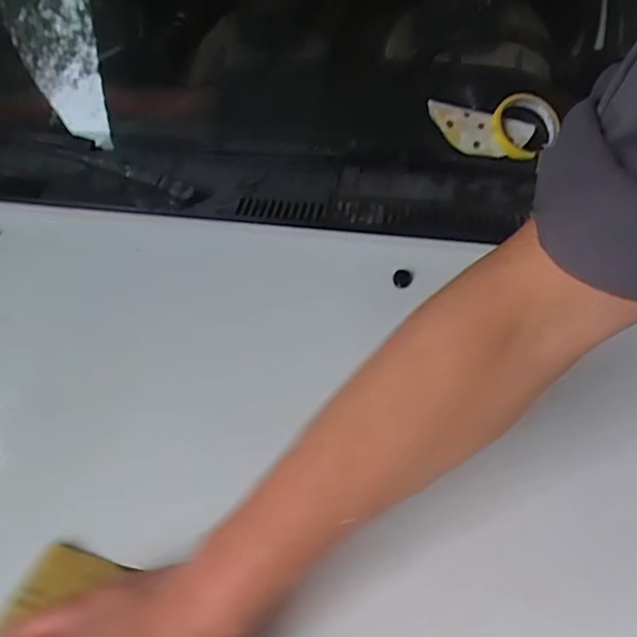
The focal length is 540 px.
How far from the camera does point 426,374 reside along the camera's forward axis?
28.2 cm

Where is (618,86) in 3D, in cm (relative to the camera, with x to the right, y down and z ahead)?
(13.3, -10.3, 24.2)

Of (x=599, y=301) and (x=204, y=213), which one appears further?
(x=204, y=213)

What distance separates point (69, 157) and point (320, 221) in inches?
15.11

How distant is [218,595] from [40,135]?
804 mm

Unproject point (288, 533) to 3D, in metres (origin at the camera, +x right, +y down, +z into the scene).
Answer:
(-0.016, 0.114, 0.289)

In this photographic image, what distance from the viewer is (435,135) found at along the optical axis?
0.756 meters

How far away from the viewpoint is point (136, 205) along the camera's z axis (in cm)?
69.8

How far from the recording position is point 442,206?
0.679 metres

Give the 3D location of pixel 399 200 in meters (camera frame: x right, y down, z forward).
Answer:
(0.103, -0.150, 0.691)

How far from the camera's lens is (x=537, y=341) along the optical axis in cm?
27.9

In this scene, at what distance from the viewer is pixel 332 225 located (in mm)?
638

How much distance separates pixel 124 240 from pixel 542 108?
1.935ft

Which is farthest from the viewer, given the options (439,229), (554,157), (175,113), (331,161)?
(175,113)

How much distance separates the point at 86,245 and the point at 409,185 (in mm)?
437

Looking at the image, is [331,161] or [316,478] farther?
[331,161]

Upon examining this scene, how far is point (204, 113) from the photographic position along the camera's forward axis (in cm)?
95.7

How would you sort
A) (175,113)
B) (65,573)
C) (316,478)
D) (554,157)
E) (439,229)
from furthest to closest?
(175,113) → (439,229) → (65,573) → (316,478) → (554,157)

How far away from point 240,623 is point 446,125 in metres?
0.651

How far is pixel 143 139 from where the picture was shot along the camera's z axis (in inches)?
31.14

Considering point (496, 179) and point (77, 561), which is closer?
point (77, 561)

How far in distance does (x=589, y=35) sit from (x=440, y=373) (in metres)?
1.725

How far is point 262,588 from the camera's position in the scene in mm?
293
